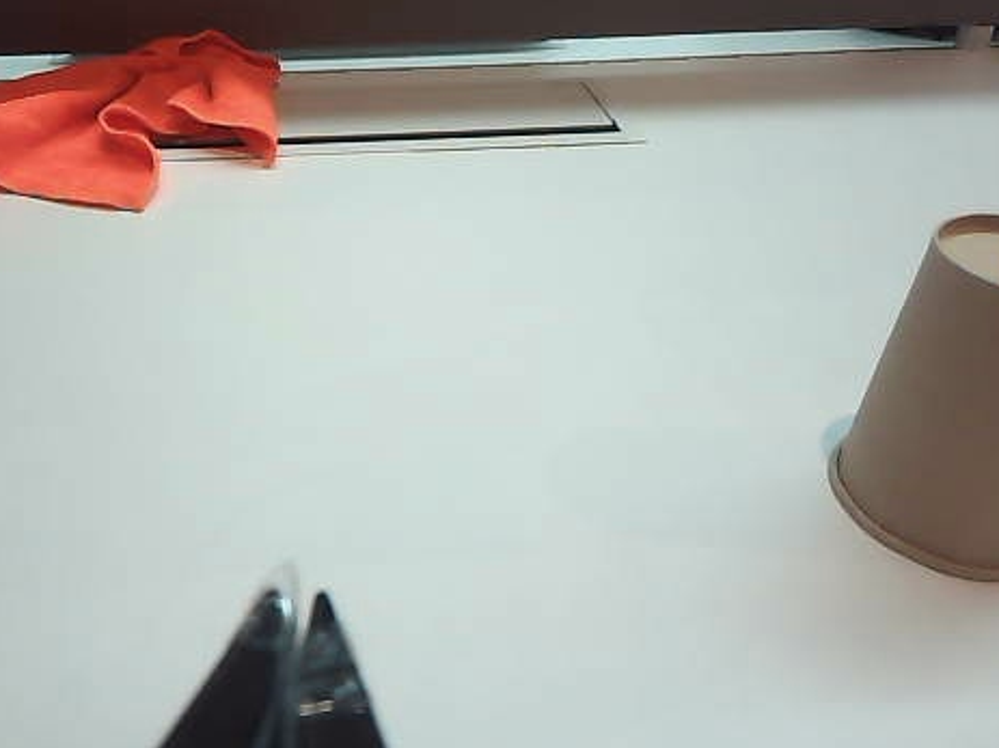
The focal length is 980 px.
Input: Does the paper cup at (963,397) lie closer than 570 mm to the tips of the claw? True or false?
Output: True
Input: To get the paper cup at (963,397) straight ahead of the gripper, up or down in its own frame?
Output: Down
